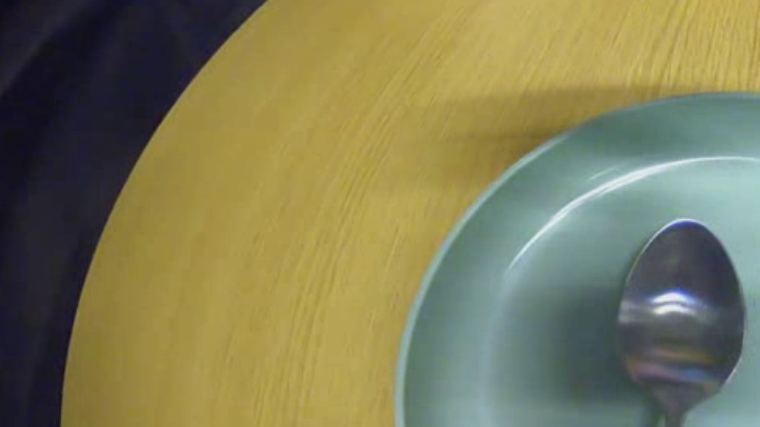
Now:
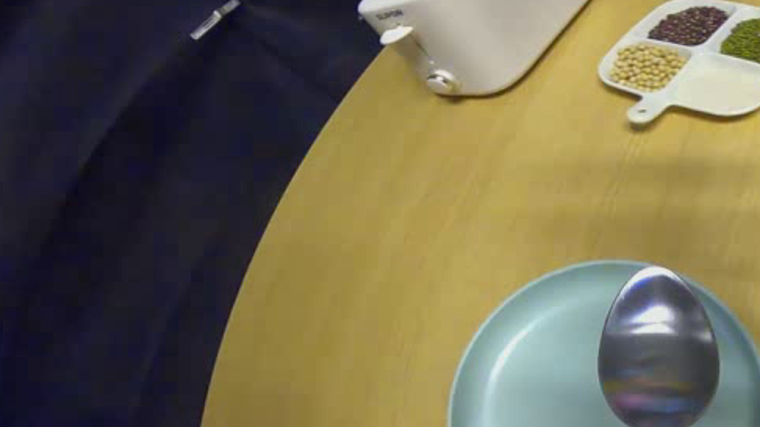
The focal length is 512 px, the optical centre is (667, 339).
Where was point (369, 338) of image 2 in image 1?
[250, 289]
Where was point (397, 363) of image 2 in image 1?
[295, 324]
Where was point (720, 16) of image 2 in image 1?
out of view
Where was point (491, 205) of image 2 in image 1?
[463, 65]
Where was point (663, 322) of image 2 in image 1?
moved
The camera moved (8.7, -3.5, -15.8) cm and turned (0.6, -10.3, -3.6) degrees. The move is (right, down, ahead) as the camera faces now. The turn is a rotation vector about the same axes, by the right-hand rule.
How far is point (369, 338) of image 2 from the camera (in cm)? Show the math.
In image 1: (250, 289)
Lens distortion: too large to triangulate
Depth ≈ 36.9 cm
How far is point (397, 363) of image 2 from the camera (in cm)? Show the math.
In image 1: (295, 324)
Lens distortion: too large to triangulate
Depth ≈ 35.5 cm
